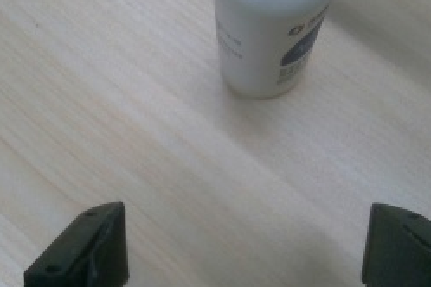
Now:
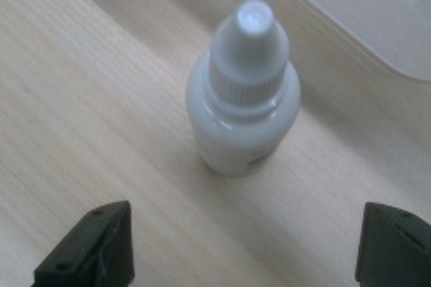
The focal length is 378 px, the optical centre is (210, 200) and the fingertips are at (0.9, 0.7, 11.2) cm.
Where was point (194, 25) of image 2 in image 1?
out of view
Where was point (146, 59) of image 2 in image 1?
out of view
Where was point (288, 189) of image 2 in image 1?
[324, 109]
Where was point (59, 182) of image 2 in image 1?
[73, 117]
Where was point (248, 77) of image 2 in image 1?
out of view
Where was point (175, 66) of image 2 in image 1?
out of view
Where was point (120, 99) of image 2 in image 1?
[134, 26]
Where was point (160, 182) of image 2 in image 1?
[180, 110]
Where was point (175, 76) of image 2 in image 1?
[193, 1]
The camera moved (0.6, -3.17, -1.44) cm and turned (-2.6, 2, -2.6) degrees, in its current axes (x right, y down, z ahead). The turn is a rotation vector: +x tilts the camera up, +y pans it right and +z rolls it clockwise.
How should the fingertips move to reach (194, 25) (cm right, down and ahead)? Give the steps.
Same point in image 1: out of view, so can't triangulate
Depth ~ 15.0 cm
Right of the camera = (x - centre x) * depth / focal length = (194 - 210) * 15.0 / 378 = -0.6 cm
Down from the camera = (y - centre y) * depth / focal length = (25 - 200) * 15.0 / 378 = -6.9 cm
Offset = (right, down, depth) - fingertips = (-0.6, -6.9, 15.0) - (0.9, 0.7, 11.2) = (-1.5, -7.6, 3.8) cm
If I closed now, would that point be between the fingertips? no
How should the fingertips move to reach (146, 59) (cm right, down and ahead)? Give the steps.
Same point in image 1: out of view, so can't triangulate
Depth ~ 15.0 cm
Right of the camera = (x - centre x) * depth / focal length = (146 - 210) * 15.0 / 378 = -2.5 cm
Down from the camera = (y - centre y) * depth / focal length = (59 - 200) * 15.0 / 378 = -5.6 cm
Offset = (right, down, depth) - fingertips = (-2.5, -5.6, 15.0) - (0.9, 0.7, 11.2) = (-3.4, -6.3, 3.8) cm
If I closed now, would that point be between the fingertips? no
